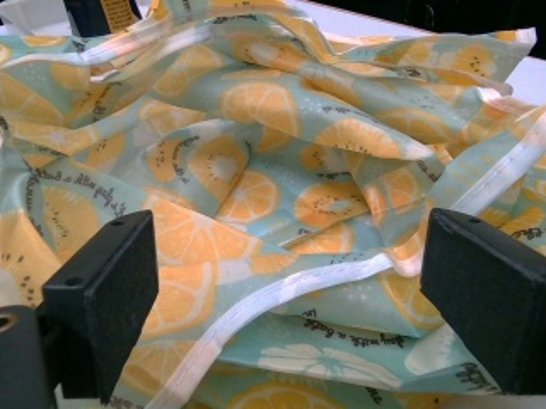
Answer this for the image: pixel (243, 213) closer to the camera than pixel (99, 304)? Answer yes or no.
No
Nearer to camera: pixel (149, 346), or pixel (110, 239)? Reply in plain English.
Of the two, pixel (149, 346) and pixel (110, 239), the one nearest the camera is pixel (110, 239).
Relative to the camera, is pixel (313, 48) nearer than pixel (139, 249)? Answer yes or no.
No
